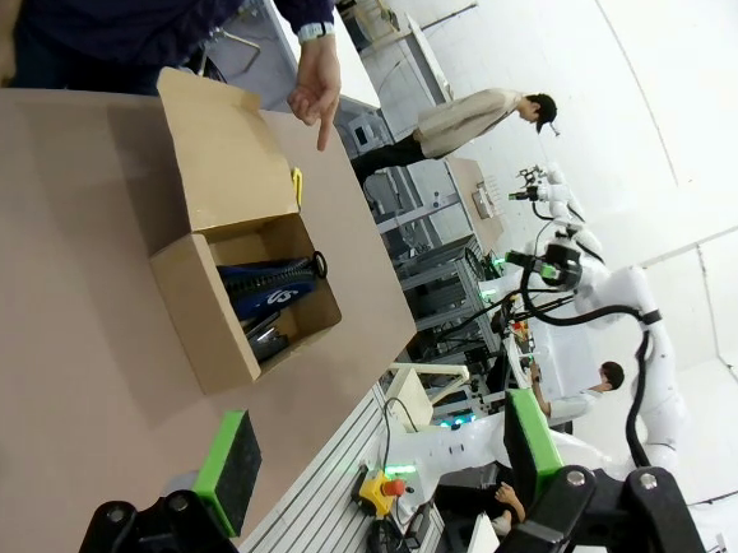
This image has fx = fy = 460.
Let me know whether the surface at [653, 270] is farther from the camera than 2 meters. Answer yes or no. Yes
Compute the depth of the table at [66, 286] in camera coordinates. ~0.40 meters
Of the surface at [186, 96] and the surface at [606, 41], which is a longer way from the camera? The surface at [606, 41]
